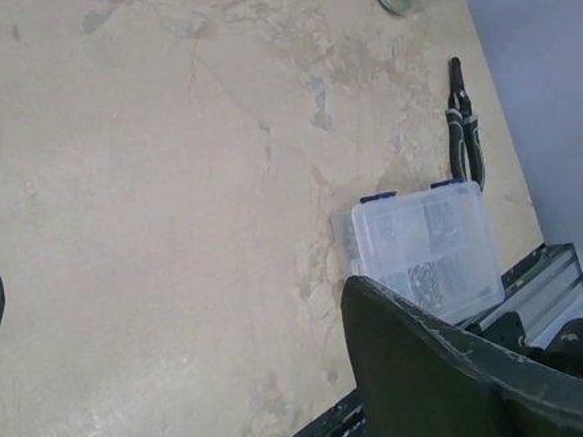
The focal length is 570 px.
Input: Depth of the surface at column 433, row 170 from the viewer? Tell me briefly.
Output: Estimated at 0.691 m.
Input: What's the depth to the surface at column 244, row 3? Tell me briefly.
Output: Its depth is about 0.526 m.
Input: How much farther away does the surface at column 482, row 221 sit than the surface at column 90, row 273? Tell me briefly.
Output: About 0.274 m.
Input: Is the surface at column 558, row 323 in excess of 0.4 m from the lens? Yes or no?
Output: yes
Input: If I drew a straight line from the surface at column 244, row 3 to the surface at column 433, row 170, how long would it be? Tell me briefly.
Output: The distance is about 0.300 m.
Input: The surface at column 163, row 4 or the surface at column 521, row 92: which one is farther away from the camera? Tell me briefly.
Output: the surface at column 521, row 92
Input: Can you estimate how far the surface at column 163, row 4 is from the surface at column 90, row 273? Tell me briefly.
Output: Around 0.234 m.
